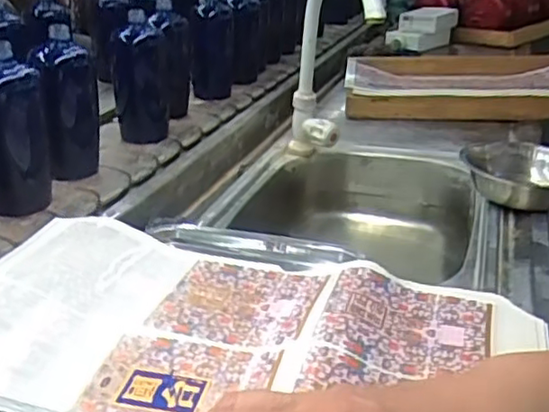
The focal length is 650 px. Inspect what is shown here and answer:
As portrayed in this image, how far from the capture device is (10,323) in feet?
1.792

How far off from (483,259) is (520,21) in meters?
1.503

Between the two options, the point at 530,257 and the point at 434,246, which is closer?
the point at 530,257

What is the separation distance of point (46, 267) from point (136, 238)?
0.376ft

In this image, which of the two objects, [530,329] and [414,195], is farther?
[414,195]

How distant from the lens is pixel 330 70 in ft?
5.482

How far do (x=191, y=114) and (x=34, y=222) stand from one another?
19.63 inches

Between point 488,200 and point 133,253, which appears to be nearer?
point 133,253

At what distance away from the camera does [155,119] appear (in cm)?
107.1

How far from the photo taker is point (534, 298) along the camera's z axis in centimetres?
62.1

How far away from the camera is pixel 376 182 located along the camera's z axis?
1.059m

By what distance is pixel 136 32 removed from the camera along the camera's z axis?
40.21 inches

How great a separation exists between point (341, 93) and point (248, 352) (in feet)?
3.177

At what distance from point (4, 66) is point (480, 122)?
0.845 m

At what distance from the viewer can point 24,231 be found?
0.708m

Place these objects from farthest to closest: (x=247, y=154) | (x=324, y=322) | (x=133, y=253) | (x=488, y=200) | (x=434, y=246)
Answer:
(x=247, y=154) > (x=434, y=246) > (x=488, y=200) > (x=133, y=253) > (x=324, y=322)

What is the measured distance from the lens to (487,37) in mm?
2026

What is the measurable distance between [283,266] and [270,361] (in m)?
0.175

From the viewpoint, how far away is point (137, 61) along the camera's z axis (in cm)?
104.0

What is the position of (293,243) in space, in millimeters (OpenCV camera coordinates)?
(20, 41, 699)

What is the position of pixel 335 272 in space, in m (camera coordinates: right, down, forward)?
(0.060, 0.066, 0.637)

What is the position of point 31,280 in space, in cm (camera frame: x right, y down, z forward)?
(-22.7, 7.0, 60.1)

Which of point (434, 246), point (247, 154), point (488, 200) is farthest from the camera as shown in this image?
point (247, 154)
